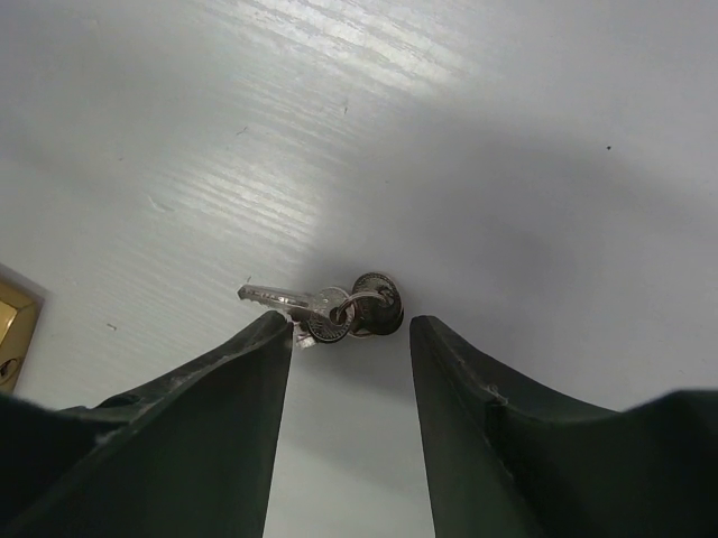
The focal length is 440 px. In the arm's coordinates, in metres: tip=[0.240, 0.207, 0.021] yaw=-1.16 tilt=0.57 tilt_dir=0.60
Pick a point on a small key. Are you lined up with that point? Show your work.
Small key: at (379, 318)
Spot straight below the gripper: (351, 313)
Gap right in the picture ≈ 0.010 m
Gap up in the picture ≈ -0.002 m
Picture right, in the arm's axes = (cos(yaw), sin(yaw)) = (cos(-1.16), sin(-1.16)) = (0.399, -0.917)
Picture up, in the arm's axes = (-sin(yaw), cos(yaw)) = (0.917, 0.399)
Move = gap right · picture right + gap up · picture up = 0.010 · (0.399, -0.917) + (-0.002) · (0.917, 0.399) = (0.002, -0.010) m
New position = tip + move = (0.240, 0.207) + (0.002, -0.010) = (0.242, 0.197) m
Distance to move = √(0.002² + (-0.010)²) = 0.010 m
Lined up (within 0.02 m)? 0.010 < 0.02, so yes
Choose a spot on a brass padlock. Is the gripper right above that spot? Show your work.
Brass padlock: at (18, 307)
Spot straight below the gripper: (351, 313)
Gap right in the picture ≈ -0.128 m
Gap up in the picture ≈ -0.004 m
Picture right, in the arm's axes = (cos(yaw), sin(yaw)) = (cos(-1.16), sin(-1.16)) = (0.399, -0.917)
Picture up, in the arm's axes = (-sin(yaw), cos(yaw)) = (0.917, 0.399)
Move = gap right · picture right + gap up · picture up = -0.128 · (0.399, -0.917) + (-0.004) · (0.917, 0.399) = (-0.055, 0.116) m
New position = tip + move = (0.240, 0.207) + (-0.055, 0.116) = (0.185, 0.323) m
Distance to move = √((-0.055)² + 0.116²) = 0.128 m
Lined up (within 0.02 m)? 0.128 ≥ 0.02, so no
